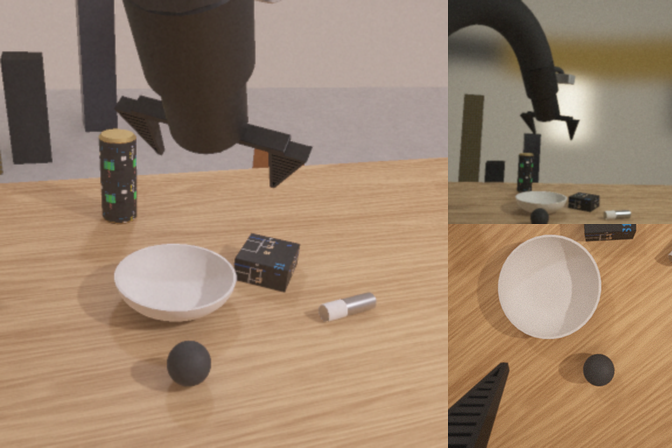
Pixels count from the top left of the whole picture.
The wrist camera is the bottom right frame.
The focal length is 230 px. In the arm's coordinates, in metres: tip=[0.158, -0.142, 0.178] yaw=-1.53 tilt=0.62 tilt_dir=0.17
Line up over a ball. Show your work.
Ball: pixel (598, 370)
Spot straight below the gripper: (598, 338)
Gap right in the picture ≈ 0.000 m
Gap up in the picture ≈ -0.037 m
Picture right, in the arm's axes = (cos(yaw), sin(yaw)) = (cos(-1.53), sin(-1.53)) = (0.041, -0.999)
Picture up, in the arm's axes = (-sin(yaw), cos(yaw)) = (0.999, 0.041)
Move = gap right × picture right + gap up × picture up = 0.000 × (0.041, -0.999) + (-0.037) × (0.999, 0.041) = (-0.037, -0.002) m
Target = tip + move = (0.158, -0.142) + (-0.037, -0.002) = (0.121, -0.144) m
Distance to move = √((-0.037)² + (-0.002)²) = 0.037 m
Already lined up (within 0.02 m)? 0.037 ≥ 0.02, so no
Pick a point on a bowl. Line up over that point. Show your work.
Bowl: pixel (549, 286)
Spot straight below the gripper: (598, 338)
Gap right in the picture ≈ -0.072 m
Gap up in the picture ≈ 0.075 m
Picture right, in the arm's axes = (cos(yaw), sin(yaw)) = (cos(-1.53), sin(-1.53)) = (0.041, -0.999)
Picture up, in the arm's axes = (-sin(yaw), cos(yaw)) = (0.999, 0.041)
Move = gap right × picture right + gap up × picture up = -0.072 × (0.041, -0.999) + 0.075 × (0.999, 0.041) = (0.072, 0.075) m
Target = tip + move = (0.158, -0.142) + (0.072, 0.075) = (0.230, -0.067) m
Distance to move = √(0.072² + 0.075²) = 0.104 m
Already lined up (within 0.02 m)? 0.104 ≥ 0.02, so no
